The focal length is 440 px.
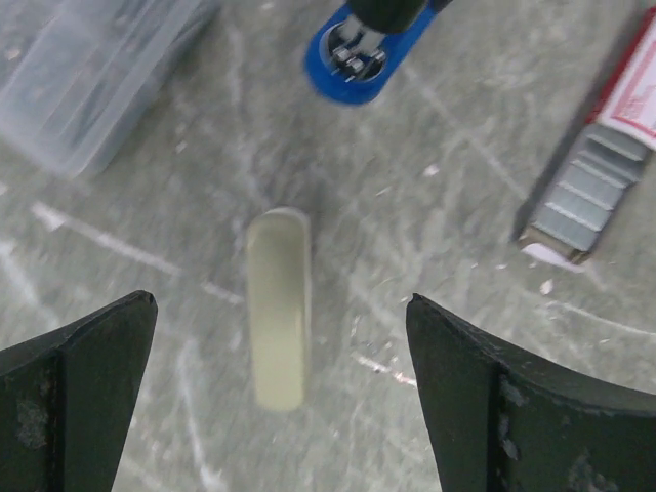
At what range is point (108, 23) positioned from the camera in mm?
210

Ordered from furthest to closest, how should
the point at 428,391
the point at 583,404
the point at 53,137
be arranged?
the point at 53,137, the point at 428,391, the point at 583,404

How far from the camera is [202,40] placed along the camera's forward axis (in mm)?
249

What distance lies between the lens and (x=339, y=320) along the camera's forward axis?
264mm

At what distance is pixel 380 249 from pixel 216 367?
0.401 ft

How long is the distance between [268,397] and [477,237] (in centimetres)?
14.7

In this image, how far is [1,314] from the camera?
262mm

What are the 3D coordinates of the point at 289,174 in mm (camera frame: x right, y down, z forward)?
(-23, -41, 256)

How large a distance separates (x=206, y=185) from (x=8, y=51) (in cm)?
12.3

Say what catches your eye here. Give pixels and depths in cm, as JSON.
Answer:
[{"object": "cream stapler", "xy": [279, 277], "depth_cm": 20.9}, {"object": "staples", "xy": [586, 190], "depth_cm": 25.1}]

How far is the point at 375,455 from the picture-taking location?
272 millimetres

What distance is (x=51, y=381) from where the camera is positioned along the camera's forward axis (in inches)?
3.27

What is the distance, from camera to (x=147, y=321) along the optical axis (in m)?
0.14

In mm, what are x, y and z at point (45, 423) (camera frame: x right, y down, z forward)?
(-55, 35, 81)

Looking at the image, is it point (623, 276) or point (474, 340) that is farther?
point (623, 276)

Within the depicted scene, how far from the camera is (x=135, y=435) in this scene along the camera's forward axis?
270 mm

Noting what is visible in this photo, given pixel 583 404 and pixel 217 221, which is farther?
pixel 217 221

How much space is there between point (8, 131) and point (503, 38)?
0.27 meters
